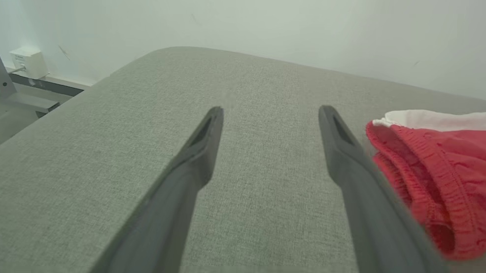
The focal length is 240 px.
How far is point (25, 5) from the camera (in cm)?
70.2
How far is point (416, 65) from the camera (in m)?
0.60
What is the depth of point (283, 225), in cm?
19.6
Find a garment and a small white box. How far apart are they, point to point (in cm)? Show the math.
Garment: pixel (474, 165), depth ≈ 18.8 cm
Small white box: pixel (28, 62), depth ≈ 77.4 cm
Difference in the image plane ≈ 100.3 cm
Depth difference = 77.4 − 18.8 = 58.6 cm
Distance = √(difference in the image plane² + depth difference²) = √(100.3² + 58.6²) = 116.2 cm
